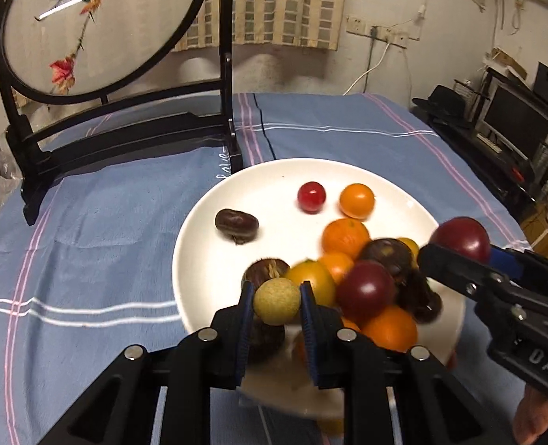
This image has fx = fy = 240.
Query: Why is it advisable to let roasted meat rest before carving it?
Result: Resting allows the meat to retain more of its juices when it is carved.
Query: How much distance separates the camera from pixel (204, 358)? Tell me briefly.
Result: Looks like 0.067 meters.
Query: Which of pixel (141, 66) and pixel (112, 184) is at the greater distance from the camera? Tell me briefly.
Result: Pixel (112, 184) lies farther out.
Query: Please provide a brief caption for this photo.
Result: Robotic grippers handling fruit over a white bowl.
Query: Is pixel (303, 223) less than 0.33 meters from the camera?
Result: yes
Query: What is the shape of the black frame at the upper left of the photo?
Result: Round.
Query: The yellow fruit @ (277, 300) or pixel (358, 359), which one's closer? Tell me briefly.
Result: Pixel (358, 359) is nearer.
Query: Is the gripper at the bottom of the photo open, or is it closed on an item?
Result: Closed on an item.
